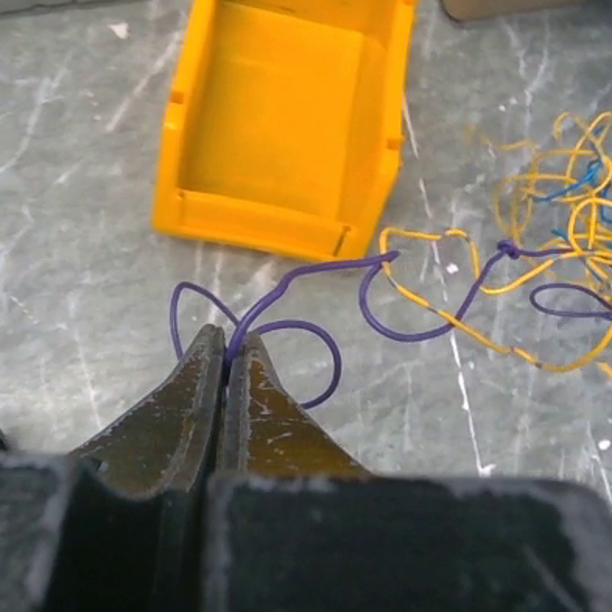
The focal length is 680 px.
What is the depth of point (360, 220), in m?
0.363
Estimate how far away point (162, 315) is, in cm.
39.0
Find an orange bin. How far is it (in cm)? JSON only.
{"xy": [281, 153], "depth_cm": 42.2}
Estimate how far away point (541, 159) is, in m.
0.453
